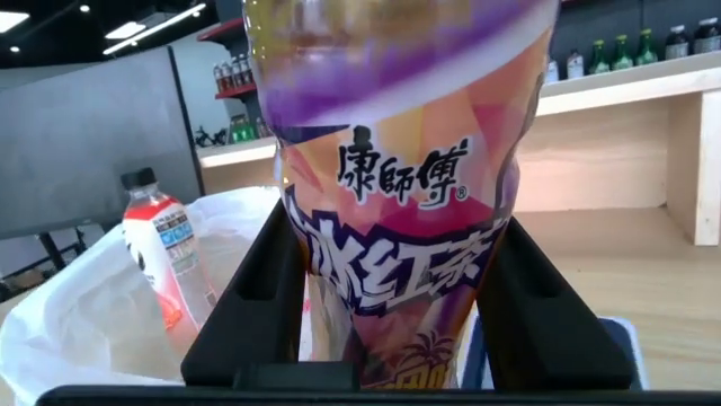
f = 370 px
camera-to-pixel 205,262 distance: 42.5 cm
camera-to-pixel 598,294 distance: 35.5 cm
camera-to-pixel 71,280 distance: 36.3 cm
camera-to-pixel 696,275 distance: 34.5 cm
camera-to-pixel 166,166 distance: 68.5 cm
